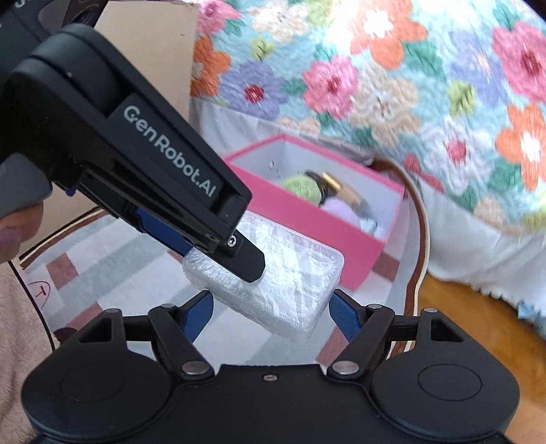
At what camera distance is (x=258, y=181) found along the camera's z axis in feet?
1.198

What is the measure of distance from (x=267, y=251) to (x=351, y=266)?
0.816 feet

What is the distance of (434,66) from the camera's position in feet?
0.925

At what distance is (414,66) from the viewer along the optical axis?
30.4 centimetres

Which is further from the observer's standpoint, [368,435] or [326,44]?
[326,44]

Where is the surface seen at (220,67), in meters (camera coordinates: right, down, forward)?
(-0.113, -0.385, 0.478)

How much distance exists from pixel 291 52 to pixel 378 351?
60.4cm

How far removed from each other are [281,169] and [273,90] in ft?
0.625

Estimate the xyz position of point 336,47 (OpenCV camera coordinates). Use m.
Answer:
(0.143, -0.411, 0.425)

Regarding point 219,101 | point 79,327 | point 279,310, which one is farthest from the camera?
point 219,101

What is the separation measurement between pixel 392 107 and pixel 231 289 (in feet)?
1.425

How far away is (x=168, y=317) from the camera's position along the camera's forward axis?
0.082 m

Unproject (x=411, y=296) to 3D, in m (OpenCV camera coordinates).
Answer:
(0.247, 0.105, 0.387)

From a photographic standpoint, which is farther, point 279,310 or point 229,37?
point 229,37

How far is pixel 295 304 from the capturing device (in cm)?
11.8

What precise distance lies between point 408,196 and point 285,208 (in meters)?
0.271

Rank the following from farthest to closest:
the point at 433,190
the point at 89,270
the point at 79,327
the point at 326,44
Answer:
the point at 326,44 → the point at 433,190 → the point at 89,270 → the point at 79,327

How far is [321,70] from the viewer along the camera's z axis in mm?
474

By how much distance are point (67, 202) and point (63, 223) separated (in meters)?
0.042

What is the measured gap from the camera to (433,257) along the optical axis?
0.427 metres

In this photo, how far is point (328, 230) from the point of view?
1.121ft

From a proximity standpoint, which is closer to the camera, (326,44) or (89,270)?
(89,270)

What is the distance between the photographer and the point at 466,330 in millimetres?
349
